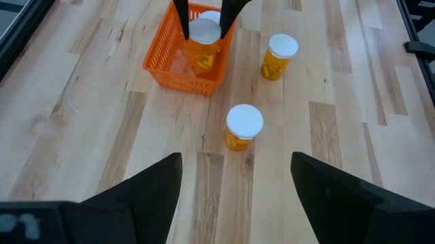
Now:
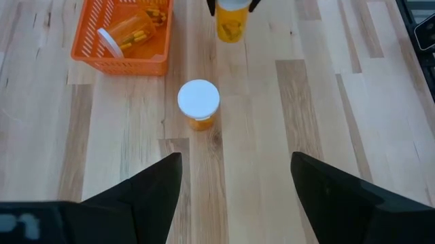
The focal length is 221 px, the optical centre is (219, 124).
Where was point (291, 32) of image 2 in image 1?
[325, 80]
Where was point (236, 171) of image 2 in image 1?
[263, 193]
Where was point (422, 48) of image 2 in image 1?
out of view
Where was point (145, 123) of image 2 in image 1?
[187, 135]
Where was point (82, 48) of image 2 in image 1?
[150, 61]
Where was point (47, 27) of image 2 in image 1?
[119, 41]
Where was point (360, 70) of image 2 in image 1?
[385, 123]
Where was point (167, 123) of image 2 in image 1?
[206, 138]
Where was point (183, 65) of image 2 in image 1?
[227, 91]
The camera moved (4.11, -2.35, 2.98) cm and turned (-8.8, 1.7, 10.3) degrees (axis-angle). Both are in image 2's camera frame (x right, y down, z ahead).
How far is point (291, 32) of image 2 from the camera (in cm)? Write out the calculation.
Match in image 1: (325, 80)
Lens distortion: small
With the camera's turn undone = (325, 80) rotated by (8.8, -1.7, -10.3) degrees = (309, 26)
Disparity in x = 309 - 291 = 18 px
Pixels from centre = 309 - 219 = 90 px
Depth = (focal length × move right - pixels from centre × move ahead) / disparity = (221 × 4.11 - 90 × 2.98) / 18 = (908.31 - 268.2) / 18 = 640.11 / 18 = 35.6 cm
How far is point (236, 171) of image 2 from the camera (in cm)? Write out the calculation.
Match in image 1: (263, 193)
Lens distortion: small
With the camera's turn undone = (263, 193) rotated by (8.8, -1.7, -10.3) degrees = (263, 149)
Disparity in x = 263 - 236 = 27 px
Pixels from centre = 263 - 219 = 44 px
Depth = (focal length × move right - pixels from centre × move ahead) / disparity = (221 × 4.11 - 44 × 2.98) / 27 = (908.31 - 131.12) / 27 = 777.19 / 27 = 28.8 cm
